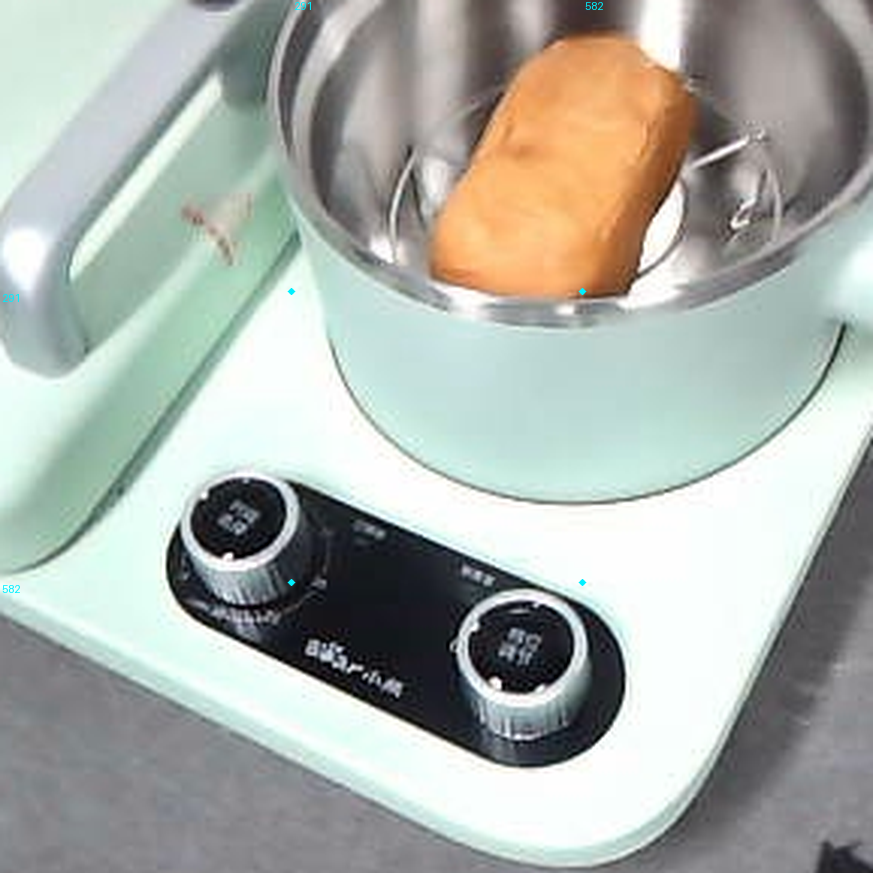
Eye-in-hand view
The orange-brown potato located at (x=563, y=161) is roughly 5 cm across.
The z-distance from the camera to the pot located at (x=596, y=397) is 34 cm.
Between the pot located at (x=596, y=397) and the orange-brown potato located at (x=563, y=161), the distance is 6 cm.
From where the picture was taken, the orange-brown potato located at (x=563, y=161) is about 33 cm away.
